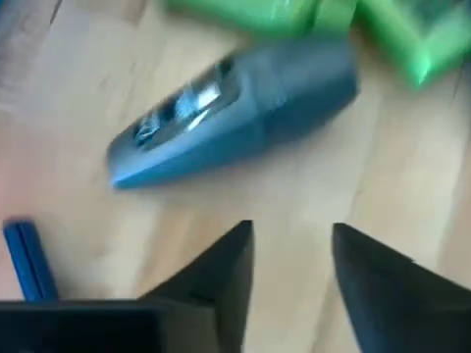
Hey, is the hand aimed at the grey oval tube to within about 0.02 meters? Return JSON. -> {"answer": false}
Which way to the thin blue stick from the tool tip, left or right? Return JSON. -> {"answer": "left"}
What's the forward offset of the grey oval tube from the fingertips along the tool axis in m? Return JSON. -> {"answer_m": 0.023}
Quick one: in the hand's frame, is the thin blue stick up or down from the tool line, and how far in m? Return JSON. Count down as positive. -> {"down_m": 0.029}
Along the approach vector, what's the offset from the TCP to the thin blue stick in m? Return JSON. -> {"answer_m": 0.026}
